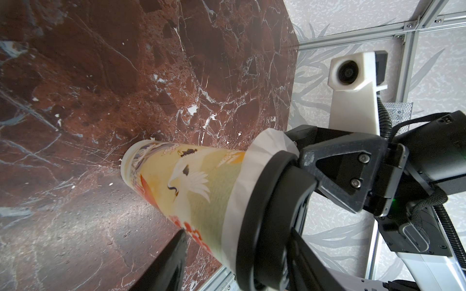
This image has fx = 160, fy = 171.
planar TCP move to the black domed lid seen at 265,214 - Right by 1 inch, up by 1 inch
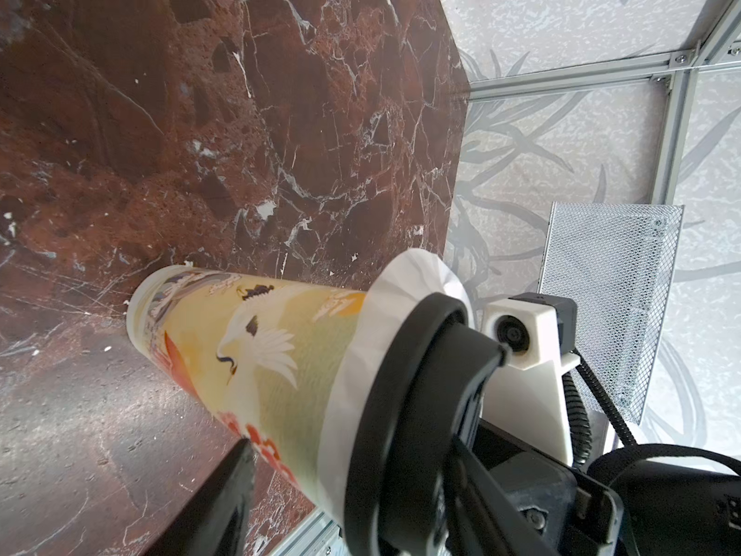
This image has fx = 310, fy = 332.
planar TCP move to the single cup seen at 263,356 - Left by 1 inch, up by 1 inch
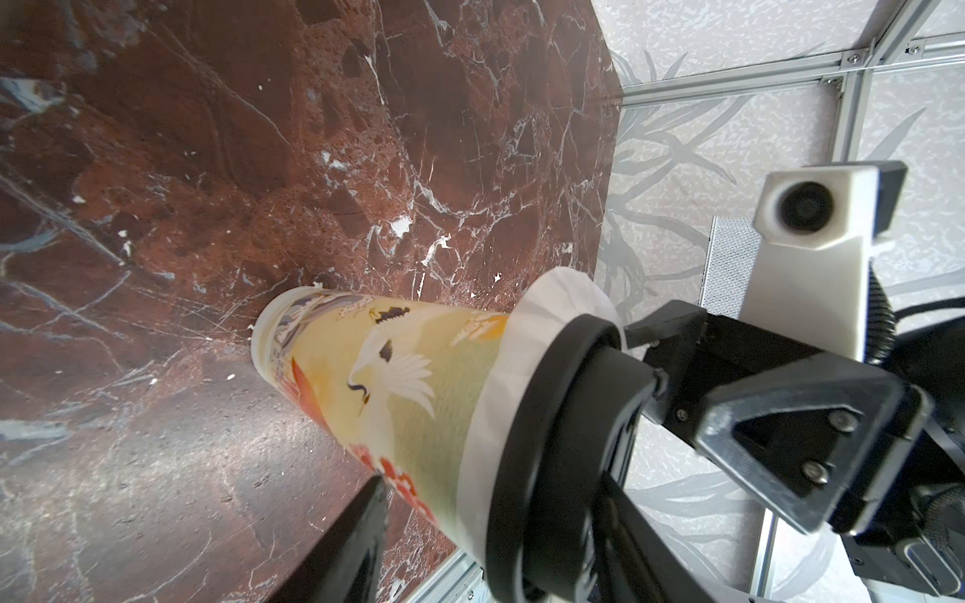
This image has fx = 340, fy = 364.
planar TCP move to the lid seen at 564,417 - Right by 1 inch, up by 1 inch
